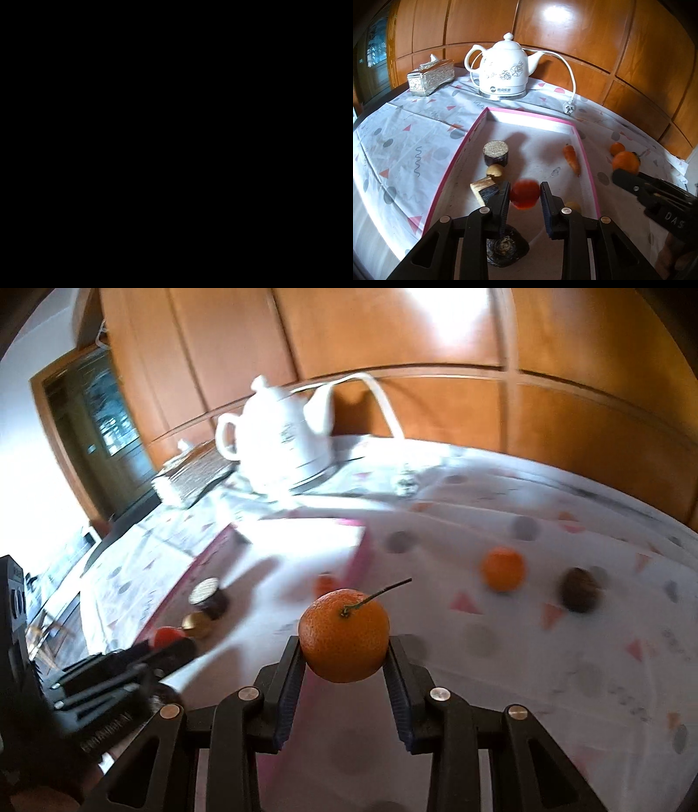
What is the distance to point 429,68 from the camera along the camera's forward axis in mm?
292

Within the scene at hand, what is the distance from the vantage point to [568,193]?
6.89 inches

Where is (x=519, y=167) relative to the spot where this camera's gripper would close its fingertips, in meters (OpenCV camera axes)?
(-0.007, -0.010, 0.065)

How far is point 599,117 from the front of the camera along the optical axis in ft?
1.27

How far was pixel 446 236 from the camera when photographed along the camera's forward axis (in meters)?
0.05

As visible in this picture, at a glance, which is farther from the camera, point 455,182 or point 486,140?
point 486,140

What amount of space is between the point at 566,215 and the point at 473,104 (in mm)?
315

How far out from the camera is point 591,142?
27.5 cm

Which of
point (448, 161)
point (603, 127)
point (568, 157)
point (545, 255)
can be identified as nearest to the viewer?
point (545, 255)

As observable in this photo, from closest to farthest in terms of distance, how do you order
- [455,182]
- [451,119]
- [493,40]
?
[455,182] → [451,119] → [493,40]

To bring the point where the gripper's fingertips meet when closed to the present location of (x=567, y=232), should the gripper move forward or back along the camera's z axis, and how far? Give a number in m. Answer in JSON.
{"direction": "back", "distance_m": 0.067}

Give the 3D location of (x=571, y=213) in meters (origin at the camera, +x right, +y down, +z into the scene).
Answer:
(0.031, 0.041, 0.075)

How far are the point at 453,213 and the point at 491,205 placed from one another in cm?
8.3

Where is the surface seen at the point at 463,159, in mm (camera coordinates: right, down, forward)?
(-88, 14, 179)

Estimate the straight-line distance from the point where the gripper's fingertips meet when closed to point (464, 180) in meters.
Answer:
0.09

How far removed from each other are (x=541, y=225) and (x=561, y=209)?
0.08 meters

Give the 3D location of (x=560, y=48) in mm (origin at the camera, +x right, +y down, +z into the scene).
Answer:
(122, -347, 339)

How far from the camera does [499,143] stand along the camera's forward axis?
18.5 centimetres

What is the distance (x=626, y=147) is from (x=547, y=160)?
0.28 metres

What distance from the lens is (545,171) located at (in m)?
0.20

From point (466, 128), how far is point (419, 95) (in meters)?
0.31

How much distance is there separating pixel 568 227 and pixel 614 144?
0.894 feet

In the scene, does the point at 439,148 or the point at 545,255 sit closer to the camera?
the point at 545,255

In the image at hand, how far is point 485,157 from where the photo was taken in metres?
0.17

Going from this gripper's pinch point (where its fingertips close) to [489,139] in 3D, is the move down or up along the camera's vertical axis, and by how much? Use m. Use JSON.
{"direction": "up", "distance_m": 0.055}

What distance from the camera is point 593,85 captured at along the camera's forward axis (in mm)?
388

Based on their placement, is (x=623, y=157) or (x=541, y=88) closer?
(x=623, y=157)
